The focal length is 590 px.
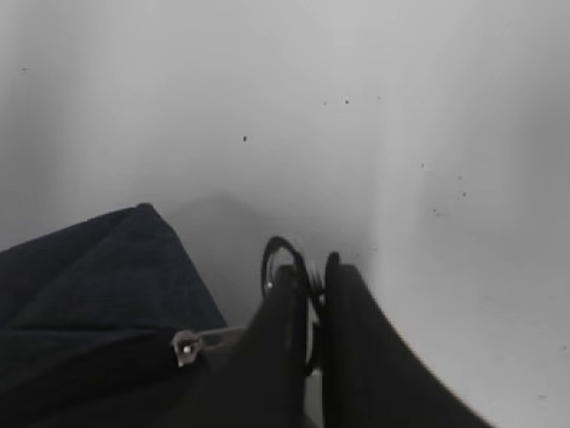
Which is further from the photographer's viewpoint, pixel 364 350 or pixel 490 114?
pixel 490 114

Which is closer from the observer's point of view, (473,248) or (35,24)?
(473,248)

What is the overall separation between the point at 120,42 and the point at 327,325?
0.845 feet

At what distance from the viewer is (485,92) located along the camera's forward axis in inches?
9.33

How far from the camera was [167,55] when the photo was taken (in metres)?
0.302

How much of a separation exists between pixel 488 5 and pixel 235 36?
0.119m

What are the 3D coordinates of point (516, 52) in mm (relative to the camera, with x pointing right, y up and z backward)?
(95, 66, -236)

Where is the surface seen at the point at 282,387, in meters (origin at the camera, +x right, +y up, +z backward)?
(0.000, -0.022, -0.078)

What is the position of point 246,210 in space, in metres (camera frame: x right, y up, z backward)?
(-0.017, 0.001, -0.266)

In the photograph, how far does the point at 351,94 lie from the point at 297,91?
2.7 cm

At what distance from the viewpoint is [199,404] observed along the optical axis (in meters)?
0.075

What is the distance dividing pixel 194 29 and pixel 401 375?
0.837ft

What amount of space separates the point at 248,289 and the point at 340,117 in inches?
3.34

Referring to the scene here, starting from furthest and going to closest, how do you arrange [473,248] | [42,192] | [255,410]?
[42,192] → [473,248] → [255,410]

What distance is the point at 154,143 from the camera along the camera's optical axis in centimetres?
29.4

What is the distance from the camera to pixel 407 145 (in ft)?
0.804

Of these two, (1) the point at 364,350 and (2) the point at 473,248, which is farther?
(2) the point at 473,248

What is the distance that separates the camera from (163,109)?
0.971 feet

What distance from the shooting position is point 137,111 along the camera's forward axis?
0.302 meters

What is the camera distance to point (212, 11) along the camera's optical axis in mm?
298

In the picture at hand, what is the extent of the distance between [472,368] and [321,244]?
7.6 centimetres

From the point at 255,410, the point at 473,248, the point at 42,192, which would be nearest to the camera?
the point at 255,410

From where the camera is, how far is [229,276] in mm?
264
